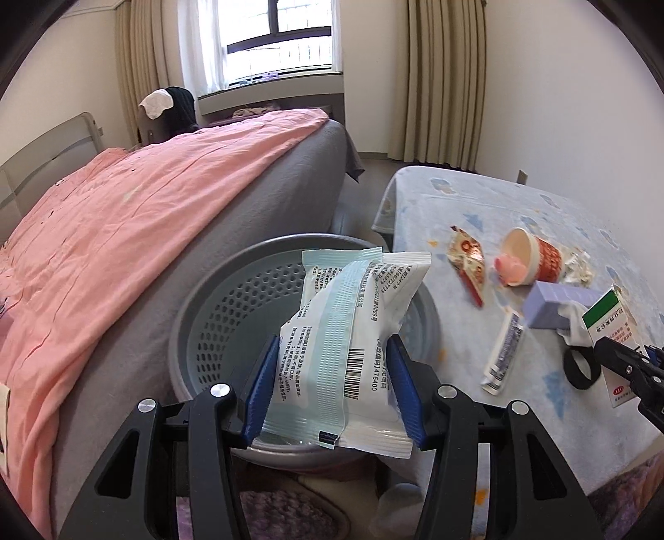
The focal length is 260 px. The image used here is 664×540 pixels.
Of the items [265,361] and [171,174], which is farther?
[171,174]

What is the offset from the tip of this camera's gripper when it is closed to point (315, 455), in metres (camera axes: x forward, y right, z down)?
(0.010, -0.012, 0.078)

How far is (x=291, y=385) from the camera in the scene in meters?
0.096

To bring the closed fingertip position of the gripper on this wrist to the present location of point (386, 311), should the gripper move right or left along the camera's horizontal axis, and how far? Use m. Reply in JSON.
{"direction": "right", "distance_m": 0.024}

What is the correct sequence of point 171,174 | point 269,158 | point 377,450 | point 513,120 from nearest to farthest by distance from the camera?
1. point 377,450
2. point 171,174
3. point 269,158
4. point 513,120

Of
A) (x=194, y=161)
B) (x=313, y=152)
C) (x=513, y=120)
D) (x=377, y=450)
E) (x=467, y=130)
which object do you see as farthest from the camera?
(x=467, y=130)

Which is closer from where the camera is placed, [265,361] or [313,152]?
[265,361]

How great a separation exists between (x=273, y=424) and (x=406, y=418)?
56mm

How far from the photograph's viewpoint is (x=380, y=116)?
1.656 meters

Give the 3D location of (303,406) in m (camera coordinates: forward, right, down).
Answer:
(0.093, -0.012, 0.049)

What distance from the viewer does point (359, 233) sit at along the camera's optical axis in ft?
3.912

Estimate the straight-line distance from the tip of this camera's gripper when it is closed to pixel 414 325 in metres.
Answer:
0.135

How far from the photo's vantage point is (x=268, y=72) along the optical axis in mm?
1915

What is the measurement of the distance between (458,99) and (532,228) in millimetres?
1629

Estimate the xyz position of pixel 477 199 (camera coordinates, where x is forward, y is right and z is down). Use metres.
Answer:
(0.439, 0.293, -0.171)

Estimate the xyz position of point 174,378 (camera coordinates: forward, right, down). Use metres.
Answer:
(0.180, -0.138, 0.082)

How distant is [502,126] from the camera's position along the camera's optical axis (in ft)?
3.712

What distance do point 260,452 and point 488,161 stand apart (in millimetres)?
1997

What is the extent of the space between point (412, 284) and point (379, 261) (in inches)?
0.81

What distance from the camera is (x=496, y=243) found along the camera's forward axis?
0.331 metres

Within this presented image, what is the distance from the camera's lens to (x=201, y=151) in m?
0.465

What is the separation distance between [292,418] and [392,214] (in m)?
0.592

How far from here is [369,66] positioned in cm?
136.3

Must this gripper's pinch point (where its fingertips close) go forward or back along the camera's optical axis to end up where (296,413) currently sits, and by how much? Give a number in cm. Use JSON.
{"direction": "back", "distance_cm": 3.6}

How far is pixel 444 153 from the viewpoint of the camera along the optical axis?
65.88 inches

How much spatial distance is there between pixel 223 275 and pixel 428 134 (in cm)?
191.1

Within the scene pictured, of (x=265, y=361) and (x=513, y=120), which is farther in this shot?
(x=513, y=120)
